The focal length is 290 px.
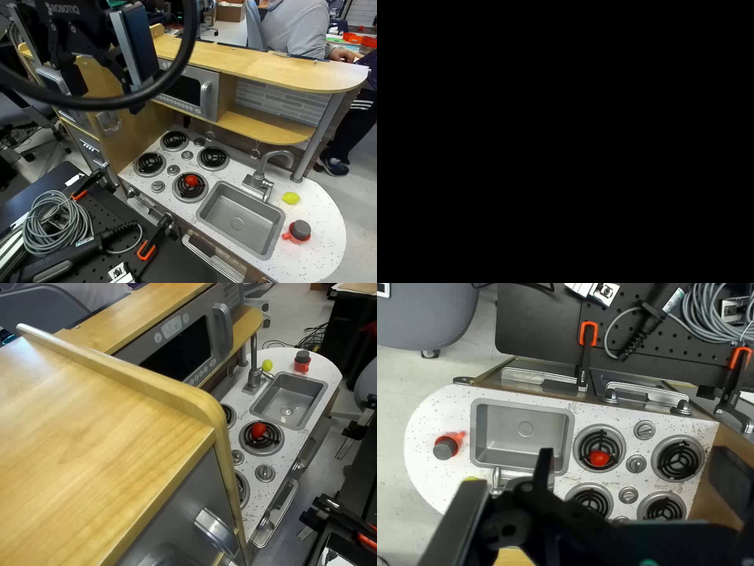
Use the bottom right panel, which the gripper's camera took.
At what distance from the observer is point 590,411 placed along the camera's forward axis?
0.68 meters

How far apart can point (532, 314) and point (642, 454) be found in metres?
0.42

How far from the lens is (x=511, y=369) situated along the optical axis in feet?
2.58

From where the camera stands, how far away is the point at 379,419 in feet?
4.37

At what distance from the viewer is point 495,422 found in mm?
771

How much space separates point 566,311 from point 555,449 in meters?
0.41

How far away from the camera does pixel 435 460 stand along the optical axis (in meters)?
0.76

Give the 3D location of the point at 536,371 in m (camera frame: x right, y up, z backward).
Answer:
(-0.077, 0.142, -0.787)

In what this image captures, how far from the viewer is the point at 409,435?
2.429ft

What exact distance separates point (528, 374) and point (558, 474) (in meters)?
0.28

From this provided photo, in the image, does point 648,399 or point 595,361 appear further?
point 648,399

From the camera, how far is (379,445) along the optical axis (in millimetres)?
1378

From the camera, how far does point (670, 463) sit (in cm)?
70.5

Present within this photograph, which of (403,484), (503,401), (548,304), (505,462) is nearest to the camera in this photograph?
(548,304)

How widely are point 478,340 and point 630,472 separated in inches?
32.60

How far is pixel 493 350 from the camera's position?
119.4 centimetres

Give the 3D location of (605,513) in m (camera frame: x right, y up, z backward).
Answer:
(0.108, -0.238, -0.769)

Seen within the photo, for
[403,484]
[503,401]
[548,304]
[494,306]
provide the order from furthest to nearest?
1. [403,484]
2. [494,306]
3. [503,401]
4. [548,304]

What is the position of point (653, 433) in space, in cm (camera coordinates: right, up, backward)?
(21.4, -2.2, -68.9)

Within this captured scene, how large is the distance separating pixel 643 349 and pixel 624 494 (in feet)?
1.35

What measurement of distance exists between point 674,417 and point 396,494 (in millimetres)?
1396

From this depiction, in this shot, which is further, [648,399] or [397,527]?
[397,527]

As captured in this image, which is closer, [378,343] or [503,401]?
[503,401]
